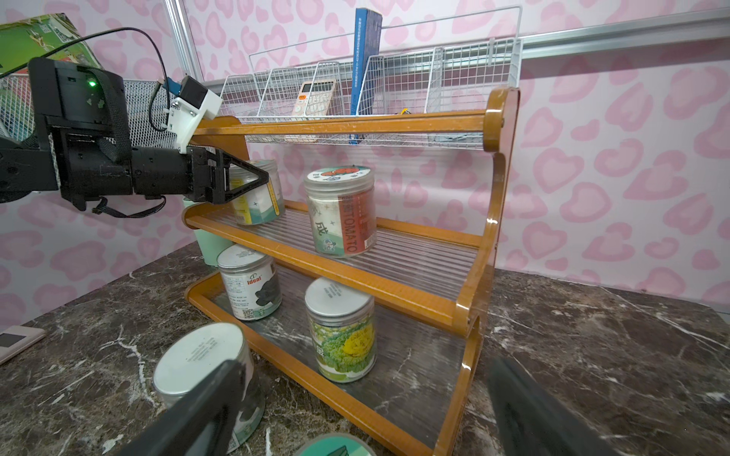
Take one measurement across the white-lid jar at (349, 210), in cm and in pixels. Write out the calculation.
Actual size: about 7.6 cm
Edge pixels: (310, 215), (374, 207)
Size in the image = sqrt((374 - 310)^2 + (215 - 207)^2) = 64 px
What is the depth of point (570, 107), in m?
0.43
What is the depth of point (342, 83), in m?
0.54
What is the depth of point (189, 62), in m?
0.71
